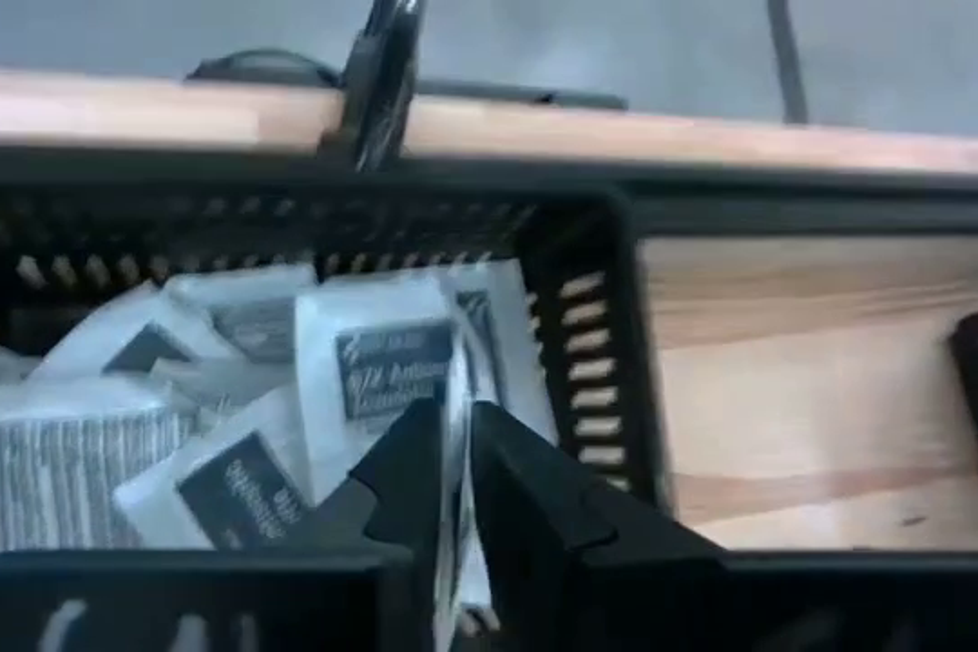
1. Based on this camera view, which vertical direction (down or up) decreases the gripper's distance from the small white packet at pixel x=75, y=433?
down
2. Quick check: is the thin white packet at pixel x=143, y=328 more than 20 centimeters away from the fingertips on the gripper, as the crow flies? (Y/N)
N
3. right or left: which way should the small white packet at pixel x=75, y=433 be moved, in this photo, to come into line with the gripper?
right
